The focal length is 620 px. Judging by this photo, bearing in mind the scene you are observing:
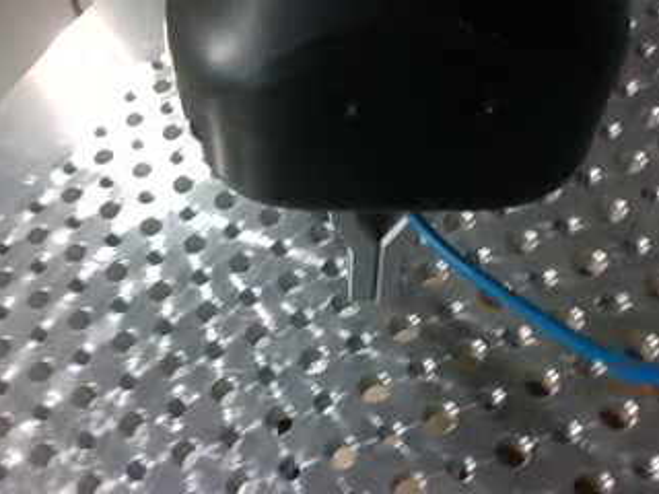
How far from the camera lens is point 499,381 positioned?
0.171 metres

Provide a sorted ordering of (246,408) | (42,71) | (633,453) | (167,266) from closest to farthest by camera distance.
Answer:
(633,453), (246,408), (167,266), (42,71)

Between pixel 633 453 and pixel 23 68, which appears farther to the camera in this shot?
pixel 23 68

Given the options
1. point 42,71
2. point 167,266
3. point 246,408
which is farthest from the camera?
point 42,71

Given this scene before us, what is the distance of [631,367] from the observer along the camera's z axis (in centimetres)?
16.4

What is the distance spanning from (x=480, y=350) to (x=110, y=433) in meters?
0.112

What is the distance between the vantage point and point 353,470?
16.6cm

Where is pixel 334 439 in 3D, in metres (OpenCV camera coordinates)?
(0.001, 0.053, 0.171)

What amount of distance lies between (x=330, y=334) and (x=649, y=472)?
9.1 centimetres

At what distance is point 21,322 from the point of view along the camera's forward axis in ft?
0.700

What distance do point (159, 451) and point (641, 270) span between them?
0.148 meters

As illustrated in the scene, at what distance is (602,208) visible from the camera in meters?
0.193

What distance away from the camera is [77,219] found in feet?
0.767

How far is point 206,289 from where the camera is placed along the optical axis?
20.6 cm

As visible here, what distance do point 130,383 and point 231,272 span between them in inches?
1.85

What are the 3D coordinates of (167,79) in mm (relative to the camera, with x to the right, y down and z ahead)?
(-68, -71, 267)

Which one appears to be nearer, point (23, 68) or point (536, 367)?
point (536, 367)

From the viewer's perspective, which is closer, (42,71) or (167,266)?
(167,266)

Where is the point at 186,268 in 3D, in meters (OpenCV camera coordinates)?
(-0.049, 0.007, 0.212)

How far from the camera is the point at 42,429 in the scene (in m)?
0.190

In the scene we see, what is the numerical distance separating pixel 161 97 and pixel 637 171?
18.1cm

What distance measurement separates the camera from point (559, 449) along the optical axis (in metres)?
0.159

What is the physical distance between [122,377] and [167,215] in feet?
0.203
